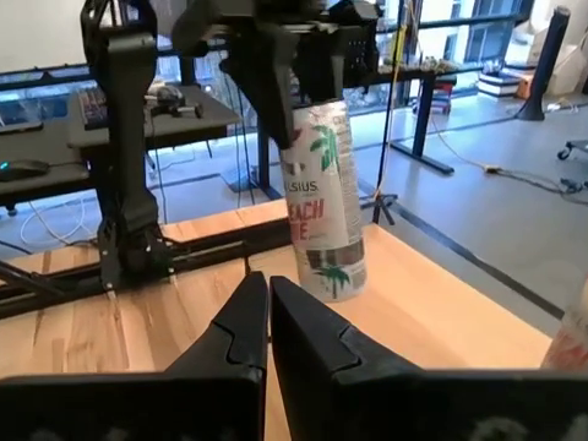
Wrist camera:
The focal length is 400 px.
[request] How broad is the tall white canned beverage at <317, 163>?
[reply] Maybe 5.6 cm.
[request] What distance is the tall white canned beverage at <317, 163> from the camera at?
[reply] Close to 29.6 cm.
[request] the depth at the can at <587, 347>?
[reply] The depth is 24.7 cm.
